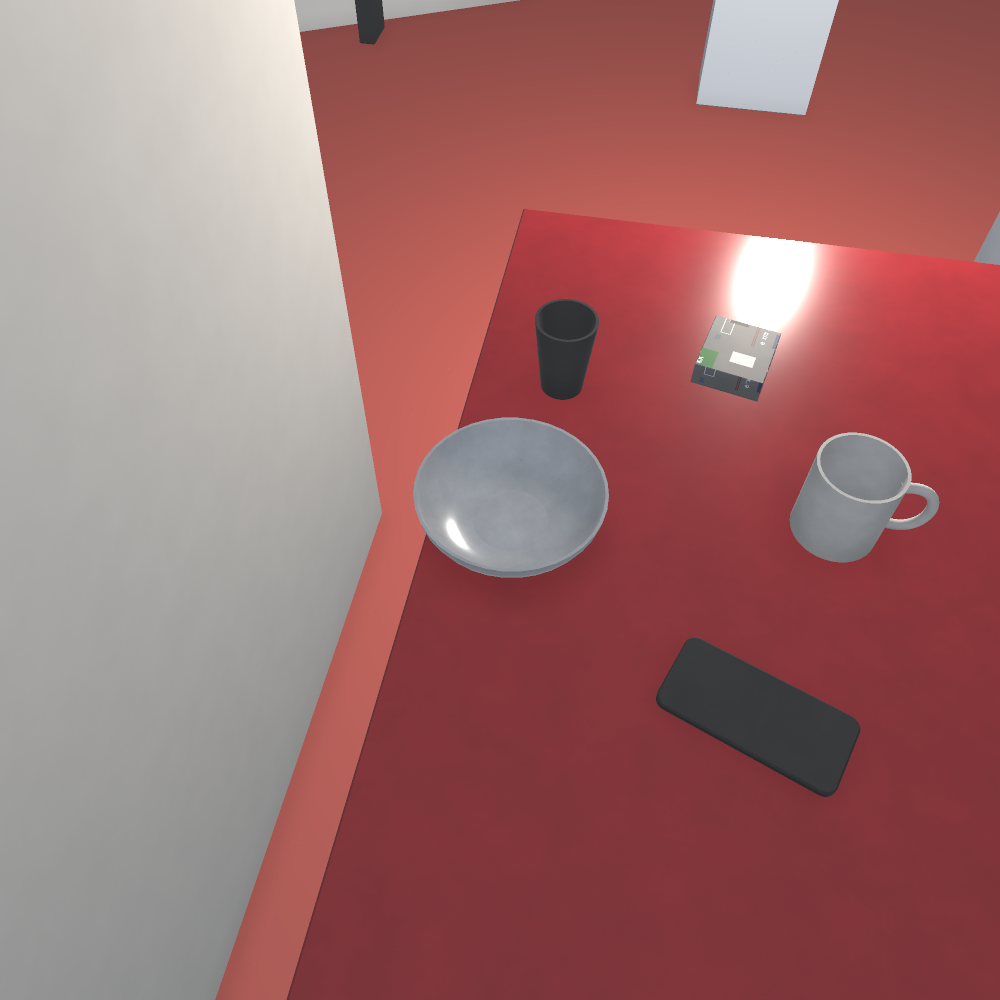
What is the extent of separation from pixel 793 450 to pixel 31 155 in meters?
0.73

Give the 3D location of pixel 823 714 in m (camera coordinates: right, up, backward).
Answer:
(0.269, -0.178, -0.733)

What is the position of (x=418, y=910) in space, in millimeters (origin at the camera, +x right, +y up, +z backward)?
(-60, -301, -647)

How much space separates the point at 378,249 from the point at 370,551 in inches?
38.38

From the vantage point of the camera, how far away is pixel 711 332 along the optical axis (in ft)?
3.24

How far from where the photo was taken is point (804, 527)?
2.726ft

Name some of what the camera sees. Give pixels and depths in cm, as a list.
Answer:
- mug (847, 517): 78.3 cm
- bowl (511, 496): 87.6 cm

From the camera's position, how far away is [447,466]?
86.9 centimetres

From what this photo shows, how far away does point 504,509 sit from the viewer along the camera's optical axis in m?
0.87

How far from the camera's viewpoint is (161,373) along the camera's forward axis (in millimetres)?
862

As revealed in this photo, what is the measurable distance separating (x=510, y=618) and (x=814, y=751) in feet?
0.91

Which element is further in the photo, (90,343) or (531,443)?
(531,443)

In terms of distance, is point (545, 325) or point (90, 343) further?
point (545, 325)

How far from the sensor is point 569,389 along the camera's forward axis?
94.8 centimetres

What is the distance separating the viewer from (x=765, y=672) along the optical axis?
2.481 feet

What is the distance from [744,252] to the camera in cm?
112.1

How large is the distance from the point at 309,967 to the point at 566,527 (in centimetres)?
42.7

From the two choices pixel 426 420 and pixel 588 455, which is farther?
pixel 426 420
